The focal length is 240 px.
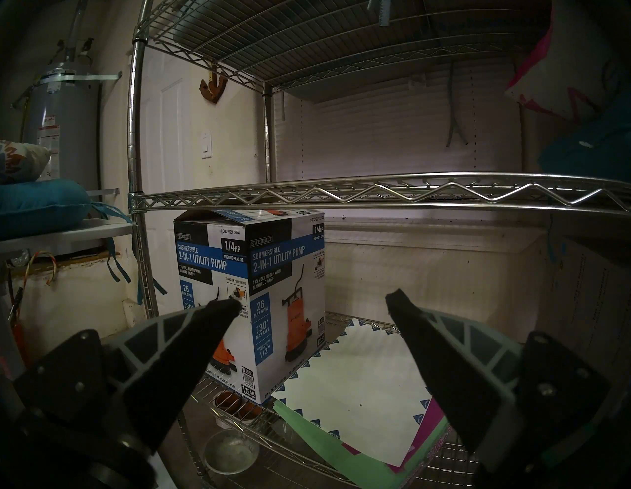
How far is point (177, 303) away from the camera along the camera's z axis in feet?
4.62

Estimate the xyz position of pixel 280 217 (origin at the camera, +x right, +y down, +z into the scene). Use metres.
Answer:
(-0.062, -0.047, 0.420)

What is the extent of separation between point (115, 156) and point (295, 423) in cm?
202.7

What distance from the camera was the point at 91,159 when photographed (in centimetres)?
151.9

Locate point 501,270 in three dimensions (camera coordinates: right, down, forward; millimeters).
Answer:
(510, 72, 605)

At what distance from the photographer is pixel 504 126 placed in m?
0.57

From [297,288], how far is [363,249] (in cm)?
36.1

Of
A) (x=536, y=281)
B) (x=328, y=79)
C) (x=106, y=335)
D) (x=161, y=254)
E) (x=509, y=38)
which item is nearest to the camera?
(x=509, y=38)

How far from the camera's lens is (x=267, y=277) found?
39.5 centimetres

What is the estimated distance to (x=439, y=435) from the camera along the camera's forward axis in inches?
12.05

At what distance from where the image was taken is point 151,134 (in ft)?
4.20

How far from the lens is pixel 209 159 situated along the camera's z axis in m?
1.02

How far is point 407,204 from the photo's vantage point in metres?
0.19

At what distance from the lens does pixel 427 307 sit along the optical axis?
28.07 inches

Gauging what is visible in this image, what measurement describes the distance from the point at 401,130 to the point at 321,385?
0.72 meters

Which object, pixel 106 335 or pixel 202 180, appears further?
pixel 106 335

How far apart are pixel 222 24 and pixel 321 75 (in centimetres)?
33.0

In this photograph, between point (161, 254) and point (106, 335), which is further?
point (106, 335)

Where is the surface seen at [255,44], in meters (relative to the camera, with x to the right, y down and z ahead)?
(-0.141, -0.470, 0.498)

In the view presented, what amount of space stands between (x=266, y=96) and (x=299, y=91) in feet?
0.36

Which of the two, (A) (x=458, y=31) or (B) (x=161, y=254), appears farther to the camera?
(B) (x=161, y=254)

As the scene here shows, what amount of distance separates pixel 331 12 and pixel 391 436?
73.5 centimetres

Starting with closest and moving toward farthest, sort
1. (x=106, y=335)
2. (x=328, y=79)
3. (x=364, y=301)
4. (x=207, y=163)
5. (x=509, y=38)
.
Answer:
1. (x=509, y=38)
2. (x=328, y=79)
3. (x=364, y=301)
4. (x=207, y=163)
5. (x=106, y=335)
